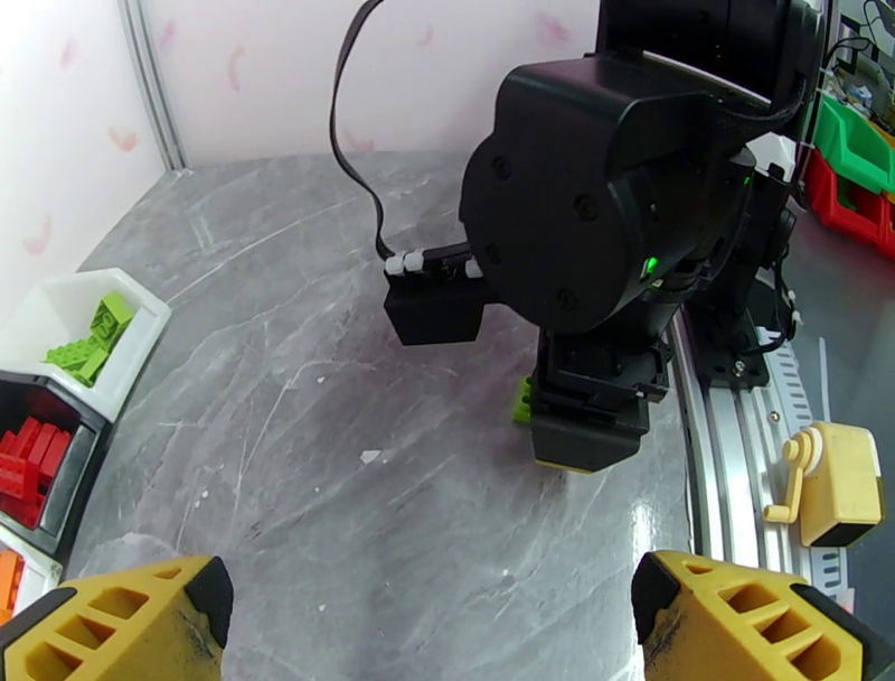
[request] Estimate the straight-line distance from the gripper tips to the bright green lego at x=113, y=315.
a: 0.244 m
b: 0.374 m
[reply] b
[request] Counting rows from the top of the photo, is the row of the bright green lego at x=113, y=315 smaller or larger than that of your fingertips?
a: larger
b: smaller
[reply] b
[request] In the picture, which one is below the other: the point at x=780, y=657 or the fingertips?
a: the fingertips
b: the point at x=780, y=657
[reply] b
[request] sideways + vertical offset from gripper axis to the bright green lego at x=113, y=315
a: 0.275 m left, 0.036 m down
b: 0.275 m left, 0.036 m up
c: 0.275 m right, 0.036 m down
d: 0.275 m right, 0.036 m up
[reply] a
